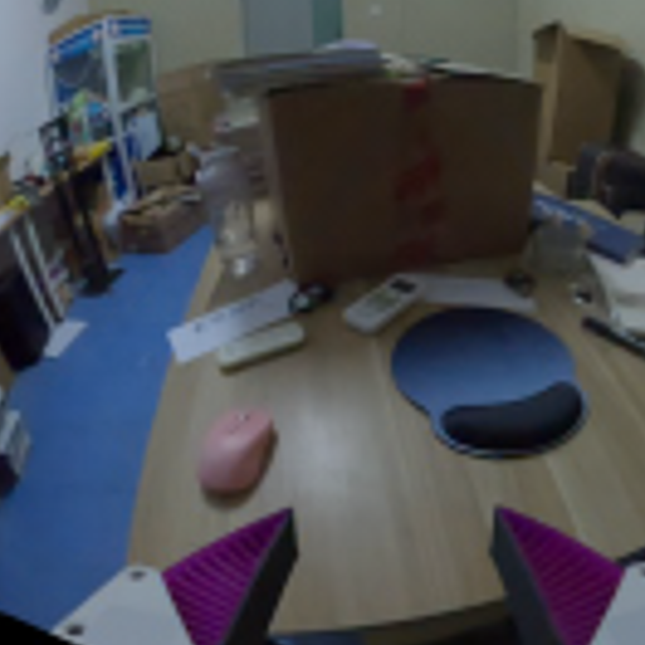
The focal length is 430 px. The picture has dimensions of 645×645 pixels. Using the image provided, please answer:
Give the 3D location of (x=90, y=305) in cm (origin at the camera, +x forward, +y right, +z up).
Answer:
(232.1, -142.3, 12.5)

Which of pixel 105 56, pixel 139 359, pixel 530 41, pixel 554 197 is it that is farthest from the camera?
pixel 530 41

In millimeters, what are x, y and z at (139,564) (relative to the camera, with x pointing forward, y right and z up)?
(336, -187, -225)

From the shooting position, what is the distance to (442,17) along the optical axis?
110.62 inches

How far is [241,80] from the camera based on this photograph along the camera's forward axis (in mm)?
512

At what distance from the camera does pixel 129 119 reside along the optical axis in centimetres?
292.6

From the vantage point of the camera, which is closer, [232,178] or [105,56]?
[232,178]

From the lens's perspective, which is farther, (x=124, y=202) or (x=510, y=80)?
(x=124, y=202)

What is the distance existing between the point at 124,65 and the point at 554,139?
3262mm

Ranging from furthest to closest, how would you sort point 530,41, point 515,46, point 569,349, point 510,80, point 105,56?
point 515,46 → point 530,41 → point 105,56 → point 510,80 → point 569,349

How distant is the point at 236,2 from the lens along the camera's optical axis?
283.6 cm

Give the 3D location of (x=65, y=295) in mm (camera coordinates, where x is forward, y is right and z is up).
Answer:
(2358, -1652, 196)

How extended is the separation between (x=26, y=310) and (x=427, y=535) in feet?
7.590

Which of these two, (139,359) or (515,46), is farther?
(515,46)

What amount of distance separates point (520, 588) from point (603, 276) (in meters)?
0.651

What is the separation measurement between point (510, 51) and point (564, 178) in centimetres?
199.0

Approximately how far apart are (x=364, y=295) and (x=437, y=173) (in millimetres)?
215

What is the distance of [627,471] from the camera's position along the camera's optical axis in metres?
0.330

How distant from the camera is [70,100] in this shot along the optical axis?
2.655 metres

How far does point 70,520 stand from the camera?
1158mm

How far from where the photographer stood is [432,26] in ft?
9.448

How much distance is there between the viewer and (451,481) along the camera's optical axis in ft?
1.213

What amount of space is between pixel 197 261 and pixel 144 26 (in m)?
2.403
